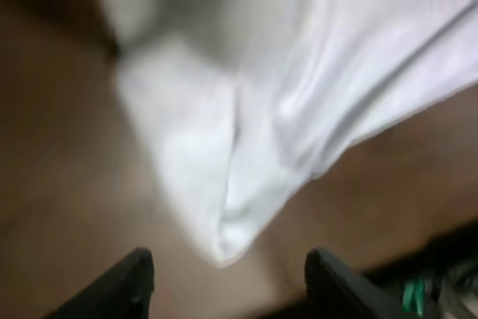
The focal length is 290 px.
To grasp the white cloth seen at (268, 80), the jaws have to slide right.
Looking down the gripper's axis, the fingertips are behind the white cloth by 120 millimetres.
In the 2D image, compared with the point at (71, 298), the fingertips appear higher.
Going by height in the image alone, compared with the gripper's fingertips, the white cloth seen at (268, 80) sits higher.
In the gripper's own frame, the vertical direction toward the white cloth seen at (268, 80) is up.
